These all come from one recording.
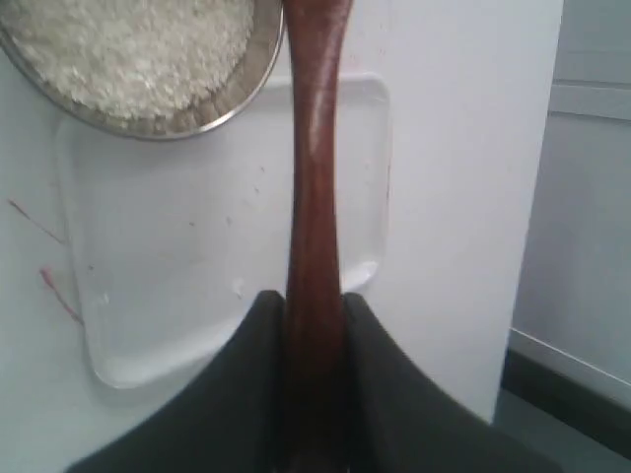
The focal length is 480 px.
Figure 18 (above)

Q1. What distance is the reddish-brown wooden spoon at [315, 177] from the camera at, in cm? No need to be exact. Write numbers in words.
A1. Ten centimetres

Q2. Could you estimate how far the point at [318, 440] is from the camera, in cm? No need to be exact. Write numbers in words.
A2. Nine centimetres

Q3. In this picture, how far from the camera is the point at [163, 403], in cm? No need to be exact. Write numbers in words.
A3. Thirty-five centimetres

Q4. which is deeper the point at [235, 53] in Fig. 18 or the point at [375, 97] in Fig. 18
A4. The point at [375, 97] in Fig. 18

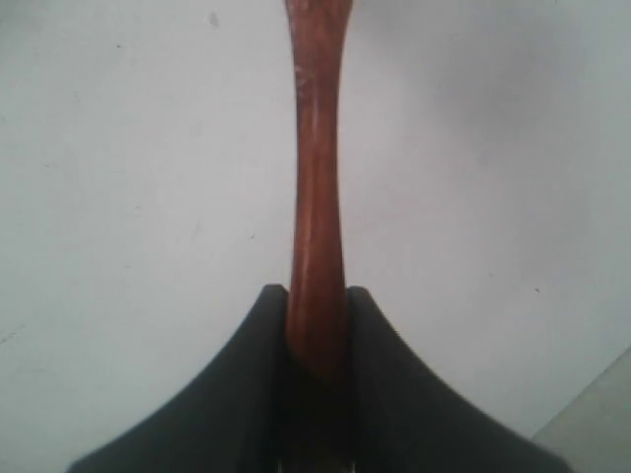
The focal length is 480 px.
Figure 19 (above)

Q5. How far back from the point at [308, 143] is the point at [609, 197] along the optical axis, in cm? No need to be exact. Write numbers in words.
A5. Twenty-two centimetres

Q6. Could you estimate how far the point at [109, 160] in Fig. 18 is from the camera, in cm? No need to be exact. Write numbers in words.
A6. Twenty-nine centimetres

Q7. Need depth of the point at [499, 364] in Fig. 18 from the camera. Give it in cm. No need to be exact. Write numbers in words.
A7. Seventy-two centimetres

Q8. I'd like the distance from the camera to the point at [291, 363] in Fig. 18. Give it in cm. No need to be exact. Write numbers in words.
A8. Nine centimetres

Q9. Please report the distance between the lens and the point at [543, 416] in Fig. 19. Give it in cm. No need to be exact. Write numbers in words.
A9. Thirty-eight centimetres

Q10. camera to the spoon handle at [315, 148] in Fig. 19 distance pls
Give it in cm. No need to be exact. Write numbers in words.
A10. Nine centimetres

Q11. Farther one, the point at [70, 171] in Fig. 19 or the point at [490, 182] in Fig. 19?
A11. The point at [490, 182] in Fig. 19

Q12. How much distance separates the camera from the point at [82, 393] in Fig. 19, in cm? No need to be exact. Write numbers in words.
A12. Twenty-four centimetres

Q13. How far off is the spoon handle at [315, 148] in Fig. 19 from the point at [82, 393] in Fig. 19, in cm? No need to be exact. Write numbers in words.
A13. Twenty-one centimetres

